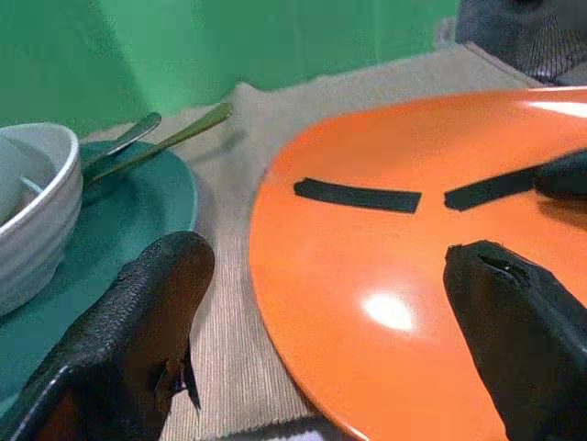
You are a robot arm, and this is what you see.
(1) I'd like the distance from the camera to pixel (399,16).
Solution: 368 millimetres
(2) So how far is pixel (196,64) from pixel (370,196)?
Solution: 235 millimetres
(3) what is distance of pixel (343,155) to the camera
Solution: 267 millimetres
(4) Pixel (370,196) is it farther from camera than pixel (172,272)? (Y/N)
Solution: Y
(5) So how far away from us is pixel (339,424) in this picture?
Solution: 136 millimetres
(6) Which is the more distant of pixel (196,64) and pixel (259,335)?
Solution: pixel (196,64)
